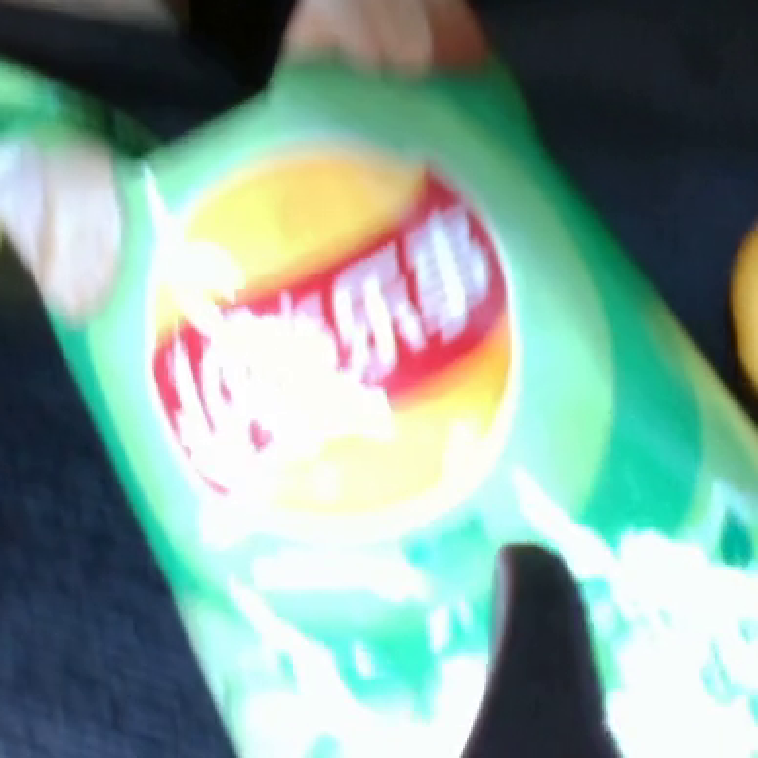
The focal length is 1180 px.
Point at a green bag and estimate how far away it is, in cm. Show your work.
Pixel: (372, 362)
Edges: (174, 593), (635, 271)
Span in pixels = sqrt((635 - 174)^2 + (593 - 271)^2) = 562 px
Actual span ≈ 10.7 cm
Distance = focal length * actual span / span in pixels = 1180 * 10.7 / 562 = 22.5 cm
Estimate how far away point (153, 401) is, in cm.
21.5
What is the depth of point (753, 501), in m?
0.212
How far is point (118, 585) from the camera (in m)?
0.282
